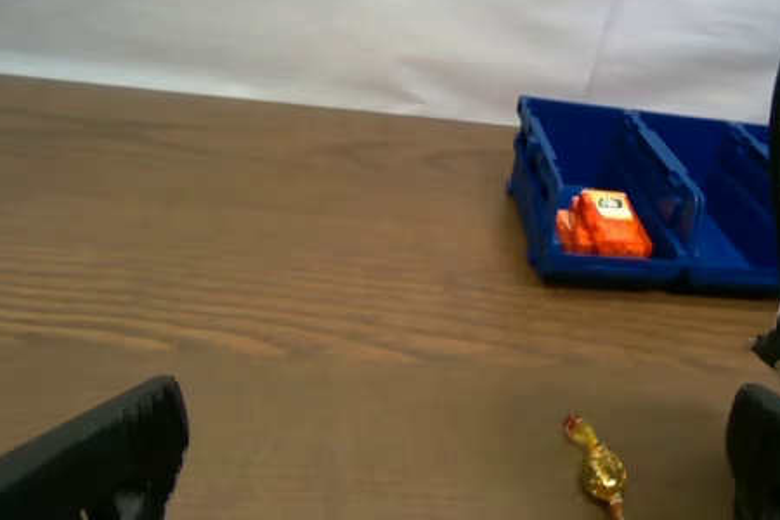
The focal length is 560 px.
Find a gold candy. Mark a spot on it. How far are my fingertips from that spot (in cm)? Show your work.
Where the fingertips would meet: at (446, 417), depth ~ 9.6 cm
Gold candy: at (602, 467), depth ~ 26.9 cm
Forward = object depth - fingertip depth = 26.9 - 9.6 = 17.3 cm
Right of the fingertips ~ 7.5 cm
Down from the fingertips ~ 8.8 cm
Distance = sqrt(forward**2 + right**2 + down**2) = sqrt(17.3**2 + 7.5**2 + 8.8**2) = 20.8 cm
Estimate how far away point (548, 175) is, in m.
0.390
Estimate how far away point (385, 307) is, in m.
0.355
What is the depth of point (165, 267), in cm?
35.9
